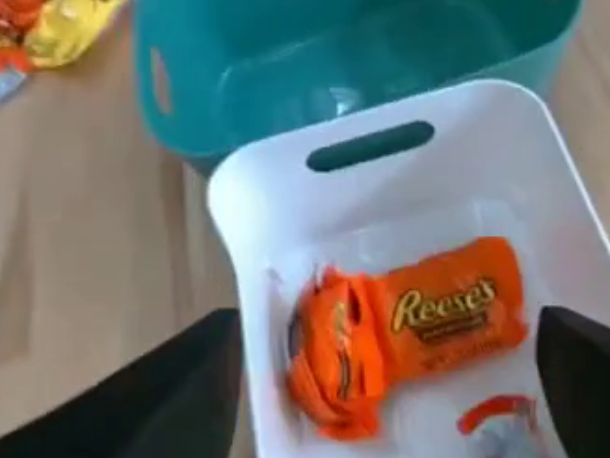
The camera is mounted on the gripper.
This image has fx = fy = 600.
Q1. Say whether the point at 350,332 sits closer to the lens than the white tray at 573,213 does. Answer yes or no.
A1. No.

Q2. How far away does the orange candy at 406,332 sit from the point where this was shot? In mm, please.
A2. About 254 millimeters.

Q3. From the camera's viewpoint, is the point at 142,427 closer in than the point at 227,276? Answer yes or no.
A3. Yes.

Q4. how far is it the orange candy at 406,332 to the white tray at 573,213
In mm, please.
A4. About 84 millimeters.

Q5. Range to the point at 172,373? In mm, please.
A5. About 79 millimeters.

